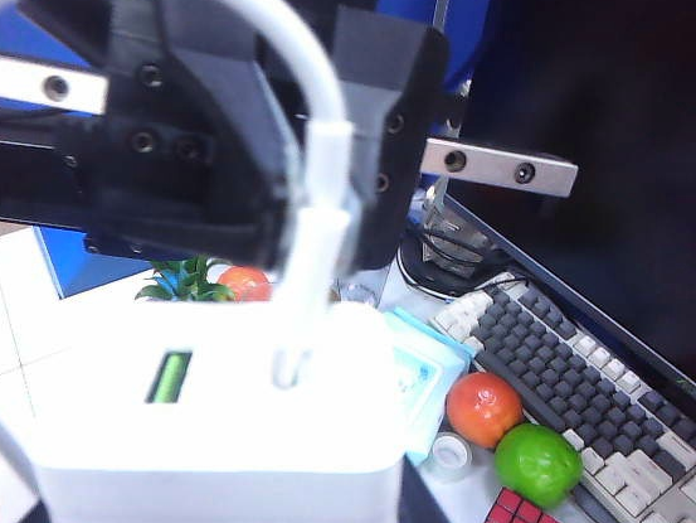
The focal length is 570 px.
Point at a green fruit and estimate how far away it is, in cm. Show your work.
Location: (538, 463)
Opposite edges: (520, 493), (556, 432)
Apparent size = √((556 − 520)² + (493 − 432)²) = 71 px
True size ≈ 6.9 cm
Depth = focal length × true size / apparent size = 570 × 6.9 / 71 = 55.4 cm
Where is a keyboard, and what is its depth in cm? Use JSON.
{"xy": [633, 437], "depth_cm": 59.6}
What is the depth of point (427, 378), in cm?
64.9
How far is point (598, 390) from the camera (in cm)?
63.8
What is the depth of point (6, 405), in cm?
154.0
